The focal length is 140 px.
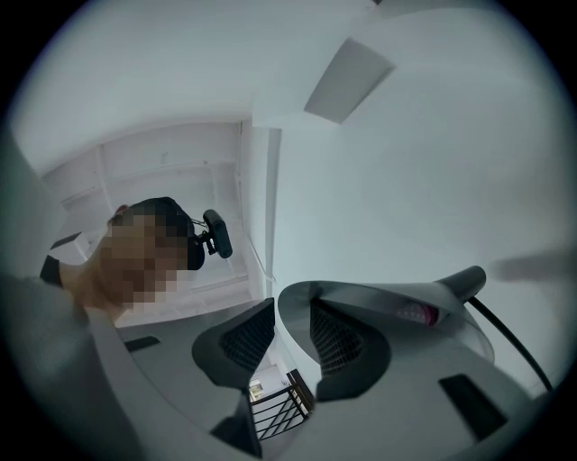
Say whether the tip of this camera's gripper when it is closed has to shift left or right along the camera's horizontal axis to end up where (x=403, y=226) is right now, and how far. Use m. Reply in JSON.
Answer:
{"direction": "right", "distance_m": 0.251}

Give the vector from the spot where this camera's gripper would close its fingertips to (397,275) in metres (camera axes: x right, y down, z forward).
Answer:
(0.261, 0.050, 0.171)

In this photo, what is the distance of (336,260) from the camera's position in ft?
1.536

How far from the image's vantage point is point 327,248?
502 millimetres

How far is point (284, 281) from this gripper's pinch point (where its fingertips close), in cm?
94.0

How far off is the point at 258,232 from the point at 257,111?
3.012 ft

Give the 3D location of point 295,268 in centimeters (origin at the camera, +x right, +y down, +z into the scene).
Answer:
(1.5, 21.3, 78.7)

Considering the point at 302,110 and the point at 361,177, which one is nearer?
the point at 302,110

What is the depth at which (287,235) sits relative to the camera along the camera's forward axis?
31.70 inches

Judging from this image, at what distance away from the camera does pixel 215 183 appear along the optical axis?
4.844 ft

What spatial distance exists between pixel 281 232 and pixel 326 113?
690mm

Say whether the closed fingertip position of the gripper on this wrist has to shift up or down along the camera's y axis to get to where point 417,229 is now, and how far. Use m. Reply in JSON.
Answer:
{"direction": "up", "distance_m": 0.061}

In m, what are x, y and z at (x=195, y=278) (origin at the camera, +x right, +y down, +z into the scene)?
(-1.942, 0.916, 2.302)

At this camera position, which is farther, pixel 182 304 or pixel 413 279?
pixel 182 304

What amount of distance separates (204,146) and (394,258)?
1.751 metres

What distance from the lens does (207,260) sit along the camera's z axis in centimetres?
227.0

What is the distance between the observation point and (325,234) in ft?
1.631

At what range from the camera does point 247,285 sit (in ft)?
10.031

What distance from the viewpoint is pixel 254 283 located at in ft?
7.096

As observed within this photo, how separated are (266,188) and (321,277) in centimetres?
60.8

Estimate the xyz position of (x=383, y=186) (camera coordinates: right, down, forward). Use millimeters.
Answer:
(213, -108, 278)

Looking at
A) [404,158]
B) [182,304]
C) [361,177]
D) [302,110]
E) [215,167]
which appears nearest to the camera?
[404,158]

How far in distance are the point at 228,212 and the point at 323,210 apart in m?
1.644

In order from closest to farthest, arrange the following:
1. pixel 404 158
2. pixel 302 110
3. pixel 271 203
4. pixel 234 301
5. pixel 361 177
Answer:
pixel 404 158 → pixel 302 110 → pixel 361 177 → pixel 271 203 → pixel 234 301

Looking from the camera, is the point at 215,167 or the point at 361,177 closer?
the point at 361,177

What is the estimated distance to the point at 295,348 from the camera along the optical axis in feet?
3.524

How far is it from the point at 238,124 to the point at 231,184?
70.5 cm
